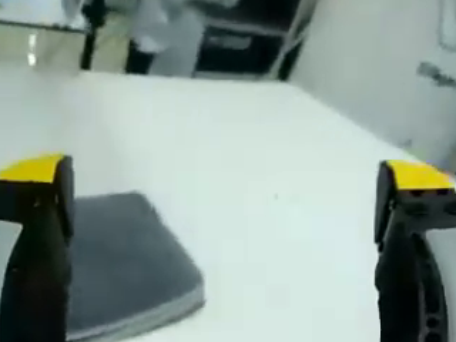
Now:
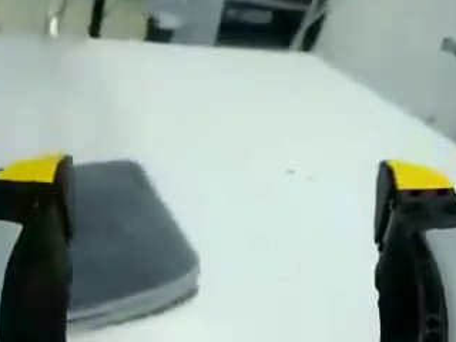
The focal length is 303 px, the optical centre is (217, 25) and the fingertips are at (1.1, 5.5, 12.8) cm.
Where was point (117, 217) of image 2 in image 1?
[125, 241]
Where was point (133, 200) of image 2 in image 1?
[139, 226]
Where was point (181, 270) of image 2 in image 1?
[188, 285]
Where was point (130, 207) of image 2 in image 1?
[136, 232]
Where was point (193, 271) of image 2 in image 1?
[199, 287]
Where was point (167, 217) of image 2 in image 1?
[172, 240]
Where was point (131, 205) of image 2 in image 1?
[138, 231]
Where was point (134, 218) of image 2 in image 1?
[141, 242]
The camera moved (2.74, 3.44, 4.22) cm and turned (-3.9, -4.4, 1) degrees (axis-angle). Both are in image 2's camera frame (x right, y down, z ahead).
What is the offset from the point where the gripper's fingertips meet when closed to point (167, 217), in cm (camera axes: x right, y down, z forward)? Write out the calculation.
Same point in image 1: (172, 240)
Lens distortion: noticeable, but triangulation still works here
Without the rotation = (172, 240) rotated by (3.9, 4.4, -1) degrees = (200, 209)
Parallax in x = 200 - 167 = 33 px
Pixels from centre = 200 - 217 = -17 px
Depth = (focal length * move right - pixels from centre * move ahead) / parallax = (303 * 2.74 - (-17) * 4.22) / 33 = (830.22 - (-71.74)) / 33 = 901.96 / 33 = 27.3 cm
Right of the camera: about -5.3 cm
Down from the camera: about 20.4 cm
From the fingertips = (right, down, depth) - fingertips = (-5.3, 20.4, 27.3) - (1.1, 5.5, 12.8) = (-6.4, 14.9, 14.5) cm
Would the fingertips close on that exact spot? no
